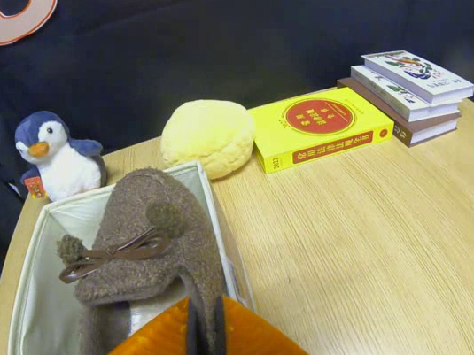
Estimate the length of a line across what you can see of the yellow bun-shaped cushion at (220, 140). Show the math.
Physical size ≈ 15.2 cm
Edge pixels: (160, 140), (253, 140)
Size in the image = 253 - 160 = 93 px
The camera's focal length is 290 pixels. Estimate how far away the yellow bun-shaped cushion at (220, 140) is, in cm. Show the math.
Depth = focal length · physical size / size in the image = 290 · 15.2 / 93 = 47.4 cm
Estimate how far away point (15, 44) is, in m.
0.52
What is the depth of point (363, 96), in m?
0.54
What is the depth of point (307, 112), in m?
0.54
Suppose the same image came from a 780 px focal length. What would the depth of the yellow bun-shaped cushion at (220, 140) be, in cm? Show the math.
Depth = focal length · physical size / size in the image = 780 · 15.2 / 93 = 127.5 cm
